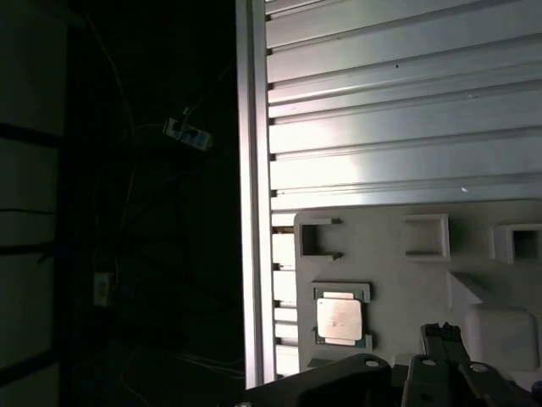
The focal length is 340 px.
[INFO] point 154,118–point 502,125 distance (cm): 136.1
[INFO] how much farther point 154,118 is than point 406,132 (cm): 110.7
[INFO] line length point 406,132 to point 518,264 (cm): 14.4
